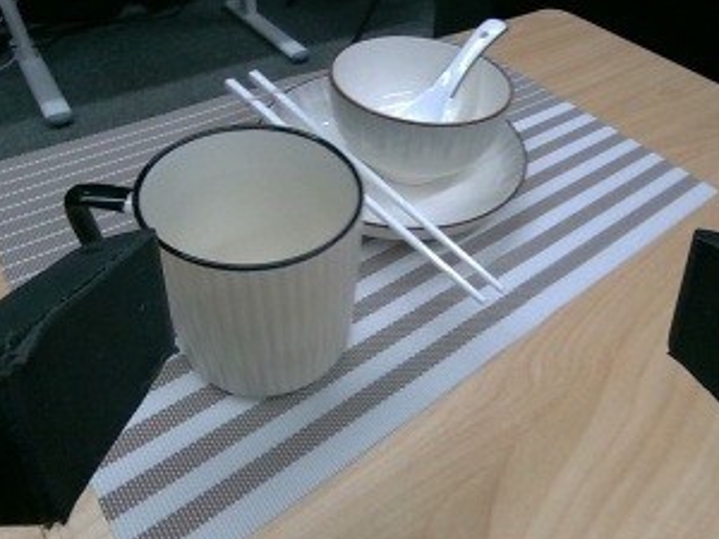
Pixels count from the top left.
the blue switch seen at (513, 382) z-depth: Not in view
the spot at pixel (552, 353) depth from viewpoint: 279mm
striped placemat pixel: (550, 231)
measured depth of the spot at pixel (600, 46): 564mm
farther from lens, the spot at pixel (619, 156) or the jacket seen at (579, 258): Jacket not visible
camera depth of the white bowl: 357mm
